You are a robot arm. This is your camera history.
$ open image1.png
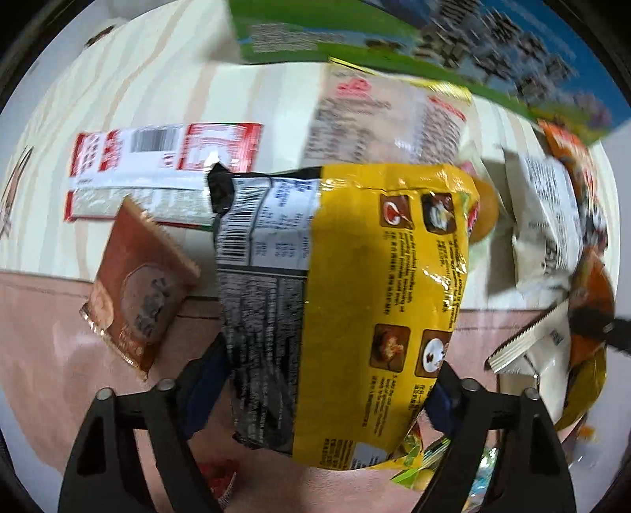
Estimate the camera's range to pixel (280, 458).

about 11.6 centimetres

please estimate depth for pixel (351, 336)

about 7.5 centimetres

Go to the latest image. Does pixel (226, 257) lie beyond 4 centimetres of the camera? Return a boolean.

true

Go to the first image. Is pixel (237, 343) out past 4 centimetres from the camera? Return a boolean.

true

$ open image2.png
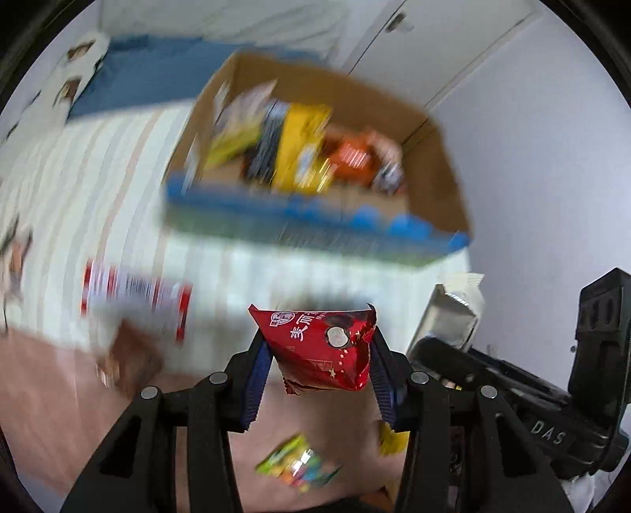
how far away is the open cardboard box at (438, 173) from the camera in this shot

about 33.0 centimetres

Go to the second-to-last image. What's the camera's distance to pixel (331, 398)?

about 7.8 centimetres

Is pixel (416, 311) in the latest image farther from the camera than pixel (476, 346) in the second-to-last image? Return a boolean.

true

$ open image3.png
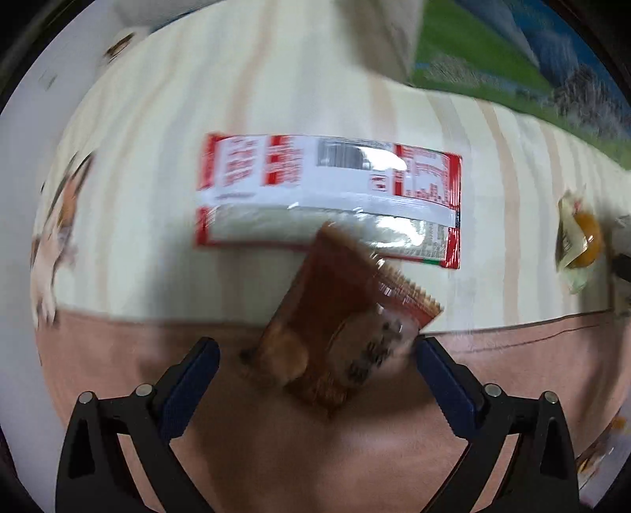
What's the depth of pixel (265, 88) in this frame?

about 13.2 centimetres

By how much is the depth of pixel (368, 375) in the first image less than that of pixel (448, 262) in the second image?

34.7 centimetres

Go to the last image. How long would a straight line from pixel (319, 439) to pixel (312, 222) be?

about 13.1 centimetres

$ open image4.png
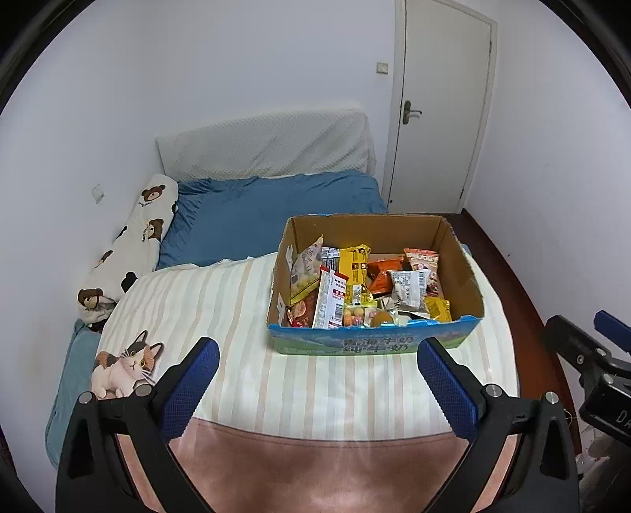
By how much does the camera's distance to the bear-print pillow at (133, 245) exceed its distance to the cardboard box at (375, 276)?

about 56.0 centimetres

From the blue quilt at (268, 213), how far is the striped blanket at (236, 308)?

about 97.4 centimetres

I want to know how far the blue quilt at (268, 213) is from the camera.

about 136.0 centimetres

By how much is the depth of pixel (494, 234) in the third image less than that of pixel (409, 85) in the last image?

137.7 centimetres

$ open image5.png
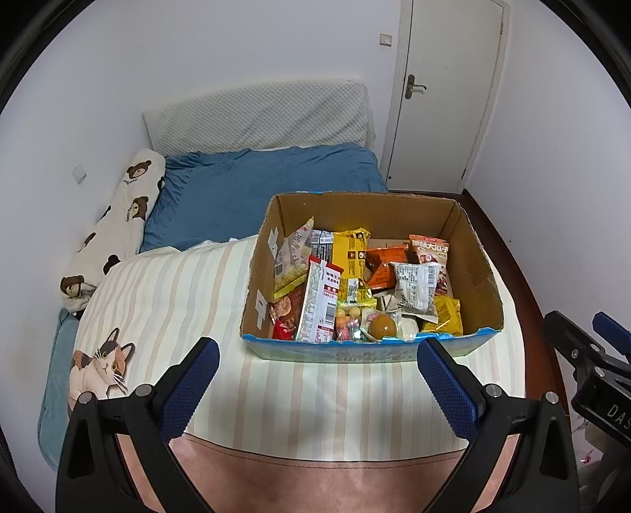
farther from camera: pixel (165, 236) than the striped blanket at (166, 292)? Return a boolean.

true

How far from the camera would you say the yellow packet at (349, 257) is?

about 41.8 centimetres

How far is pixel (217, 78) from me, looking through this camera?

about 116.9 centimetres

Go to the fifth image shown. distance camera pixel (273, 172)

about 132.4 centimetres

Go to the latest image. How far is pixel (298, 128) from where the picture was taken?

about 150.1 centimetres

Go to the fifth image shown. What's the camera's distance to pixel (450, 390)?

about 7.6 centimetres

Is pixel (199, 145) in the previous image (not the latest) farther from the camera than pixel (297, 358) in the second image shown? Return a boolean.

true

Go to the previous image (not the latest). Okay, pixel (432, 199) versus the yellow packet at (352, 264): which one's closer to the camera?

the yellow packet at (352, 264)

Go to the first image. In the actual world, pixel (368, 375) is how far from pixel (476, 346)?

about 9.8 centimetres

